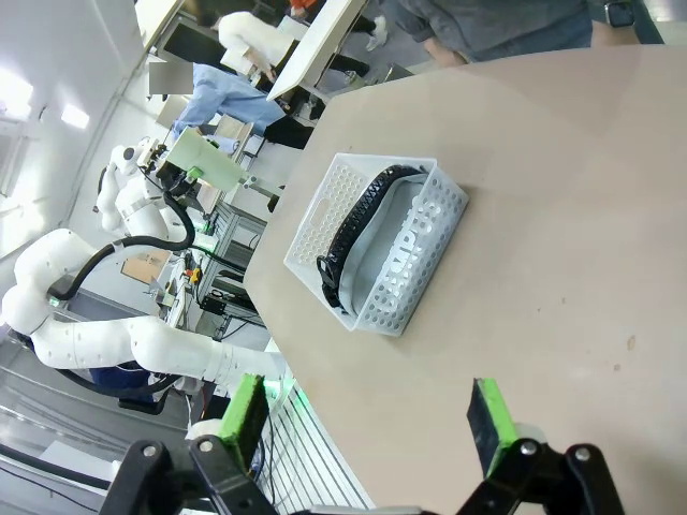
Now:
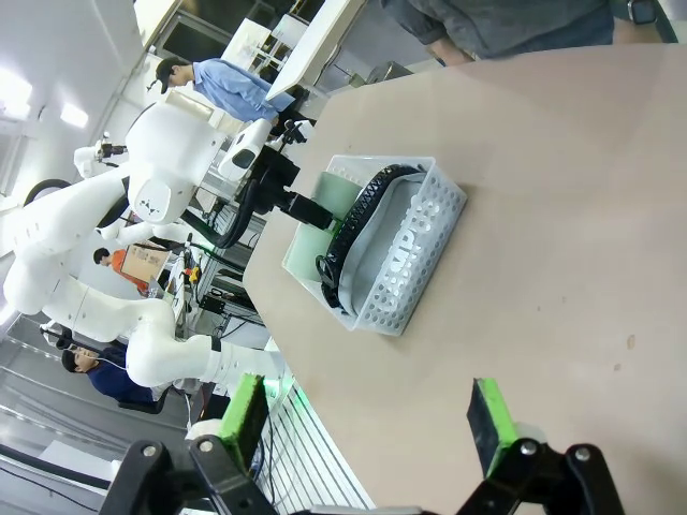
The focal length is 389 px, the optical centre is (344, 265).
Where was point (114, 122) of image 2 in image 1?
[115, 123]
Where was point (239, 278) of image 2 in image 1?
[240, 279]
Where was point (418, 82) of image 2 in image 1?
[417, 83]
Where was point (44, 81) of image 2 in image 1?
[45, 81]
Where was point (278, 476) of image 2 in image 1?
[278, 477]
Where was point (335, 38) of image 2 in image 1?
[336, 39]
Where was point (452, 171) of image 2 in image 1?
[453, 172]
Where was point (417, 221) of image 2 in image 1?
[418, 222]
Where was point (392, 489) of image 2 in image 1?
[392, 490]
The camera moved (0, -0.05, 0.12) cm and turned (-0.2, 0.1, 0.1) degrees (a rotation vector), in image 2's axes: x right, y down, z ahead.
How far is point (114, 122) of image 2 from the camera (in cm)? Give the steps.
Same point in image 1: (115, 123)
Lens distortion: too large to triangulate
Depth ~ 450.6 cm
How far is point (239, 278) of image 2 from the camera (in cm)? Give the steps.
Same point in image 1: (240, 279)
Lens distortion: small
Corrected for the turn = (240, 279) rotated by (0.2, -0.1, -0.1) degrees = (239, 278)
Parallax in x = 239 - 239 = 0 px, too small to triangulate
Depth ~ 215.7 cm
